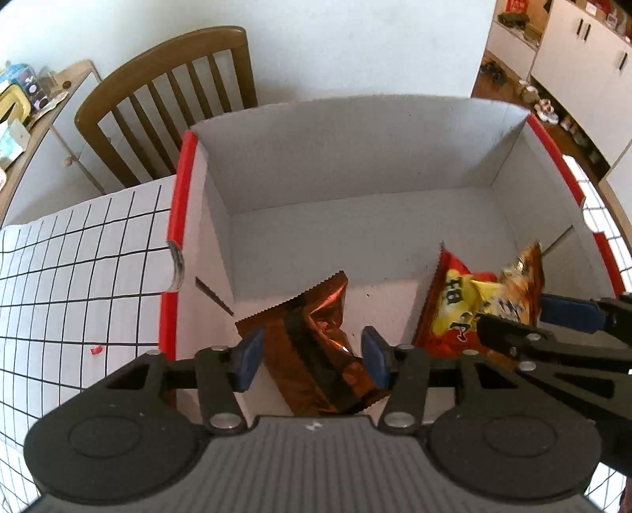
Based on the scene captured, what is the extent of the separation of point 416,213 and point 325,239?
91mm

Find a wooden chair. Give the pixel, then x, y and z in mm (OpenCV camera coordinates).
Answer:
(179, 55), at (-313, -488, 515)

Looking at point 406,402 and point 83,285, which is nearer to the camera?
point 406,402

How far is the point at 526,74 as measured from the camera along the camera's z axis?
4.931ft

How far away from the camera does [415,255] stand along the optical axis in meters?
0.246

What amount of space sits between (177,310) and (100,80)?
957 millimetres

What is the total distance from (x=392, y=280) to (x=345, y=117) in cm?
13.3

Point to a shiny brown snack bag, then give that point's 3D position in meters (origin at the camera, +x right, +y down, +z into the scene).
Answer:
(316, 339), at (0.002, 0.046, 0.172)

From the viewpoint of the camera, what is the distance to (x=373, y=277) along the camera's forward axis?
24.0 cm

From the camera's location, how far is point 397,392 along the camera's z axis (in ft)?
0.233

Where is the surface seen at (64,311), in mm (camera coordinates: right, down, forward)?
(-278, 55, 241)

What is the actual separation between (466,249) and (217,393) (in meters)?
0.245

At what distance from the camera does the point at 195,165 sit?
0.579 feet

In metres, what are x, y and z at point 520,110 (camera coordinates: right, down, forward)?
(0.175, -0.129, 0.179)

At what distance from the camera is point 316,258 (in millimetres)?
250

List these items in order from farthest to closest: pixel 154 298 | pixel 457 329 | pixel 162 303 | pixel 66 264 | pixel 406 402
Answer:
1. pixel 66 264
2. pixel 154 298
3. pixel 457 329
4. pixel 162 303
5. pixel 406 402

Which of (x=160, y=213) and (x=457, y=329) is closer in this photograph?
(x=457, y=329)

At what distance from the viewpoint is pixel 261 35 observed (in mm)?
654

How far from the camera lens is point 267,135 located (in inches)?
7.78
